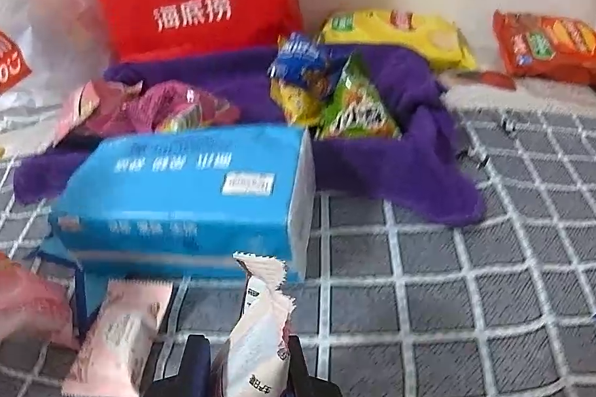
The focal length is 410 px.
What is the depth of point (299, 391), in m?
0.09
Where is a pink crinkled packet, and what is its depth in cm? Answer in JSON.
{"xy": [112, 356], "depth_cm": 19.8}
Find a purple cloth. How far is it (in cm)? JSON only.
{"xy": [415, 173], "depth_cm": 24.1}
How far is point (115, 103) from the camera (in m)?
0.32
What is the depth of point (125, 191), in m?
0.23
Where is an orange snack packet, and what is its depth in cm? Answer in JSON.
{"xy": [538, 46], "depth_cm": 34.5}
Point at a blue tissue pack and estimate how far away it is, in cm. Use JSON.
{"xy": [156, 205], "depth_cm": 21.5}
